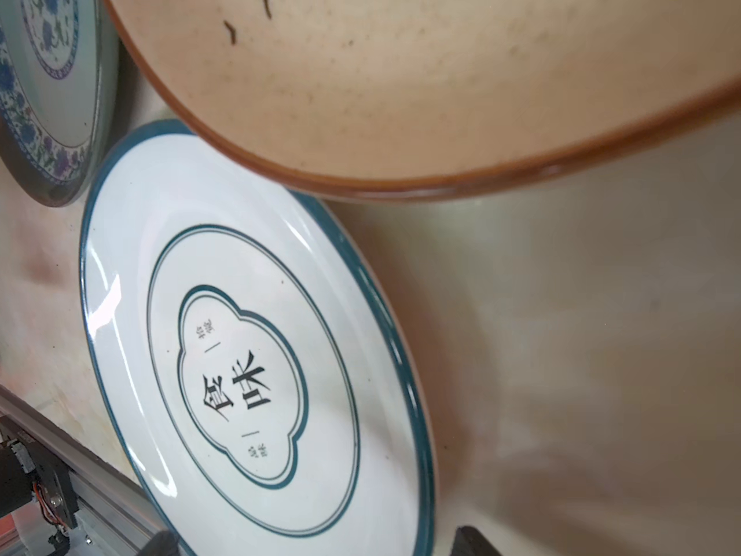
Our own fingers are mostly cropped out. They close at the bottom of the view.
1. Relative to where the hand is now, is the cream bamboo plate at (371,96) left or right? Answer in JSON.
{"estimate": "right"}
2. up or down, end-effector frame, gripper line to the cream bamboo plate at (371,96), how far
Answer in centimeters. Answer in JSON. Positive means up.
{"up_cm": 9.1}
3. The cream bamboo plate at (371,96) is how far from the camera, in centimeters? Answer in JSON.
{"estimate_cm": 7.9}
